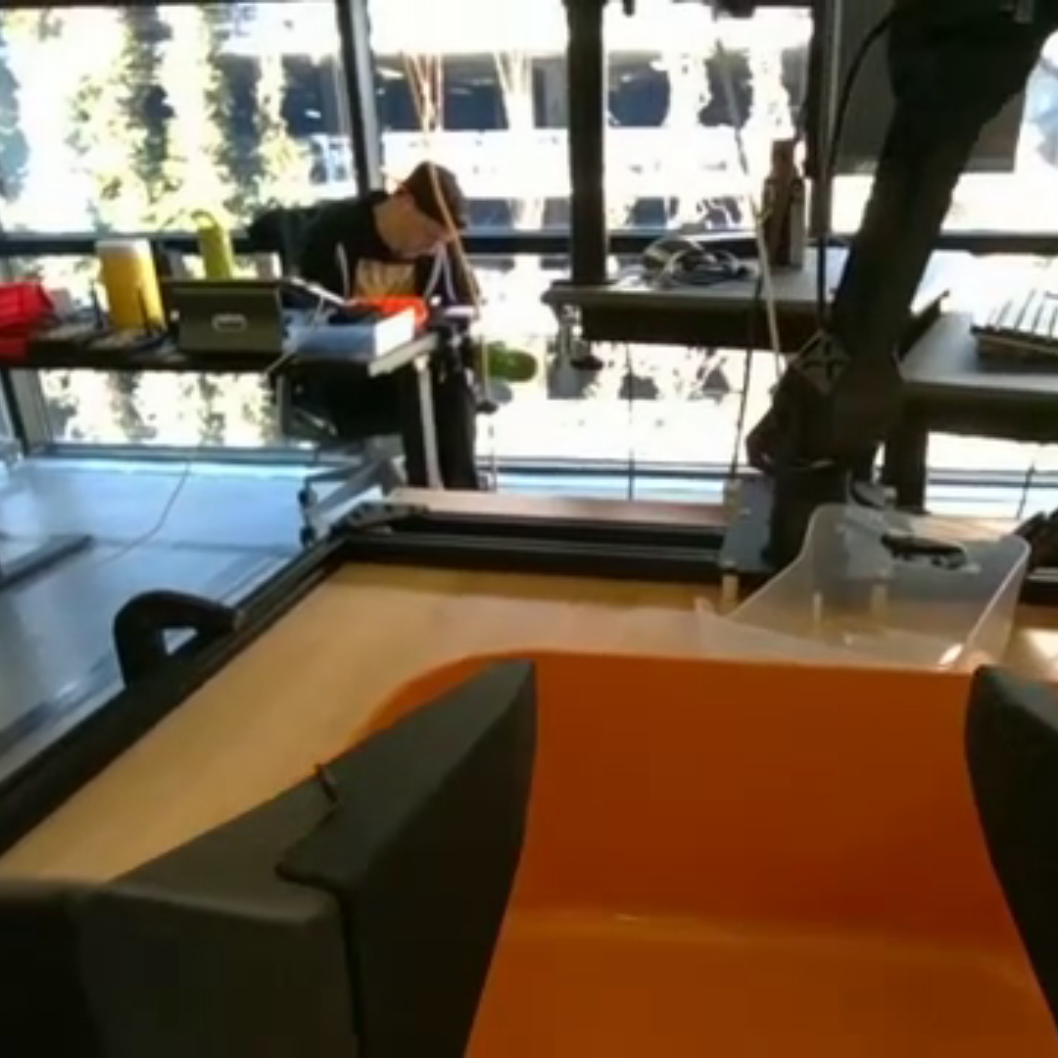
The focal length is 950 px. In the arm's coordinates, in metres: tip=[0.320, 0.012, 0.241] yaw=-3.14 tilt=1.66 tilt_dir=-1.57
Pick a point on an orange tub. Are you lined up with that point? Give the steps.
Orange tub: pixel (756, 912)
Where the gripper would land if lowered straight down: below the image
Error right in the image ≈ 0.032 m
Error up in the image ≈ 0.234 m
Image right, in the arm's axes = (cos(yaw), sin(yaw)) = (cos(-3.14), sin(-3.14)) = (-1.000, -0.002)
Image up, in the arm's axes = (-sin(yaw), cos(yaw)) = (0.002, -1.000)
Move = error right · image right + error up · image up = 0.032 · (-1.000, -0.002) + 0.234 · (0.002, -1.000) = (-0.032, -0.234) m
Goal = tip + move = (0.320, 0.012) + (-0.032, -0.234) = (0.288, -0.222) m
Length of the move = √((-0.032)² + (-0.234)²) = 0.236 m
Lined up (within 0.02 m)? 0.236 ≥ 0.02, so no
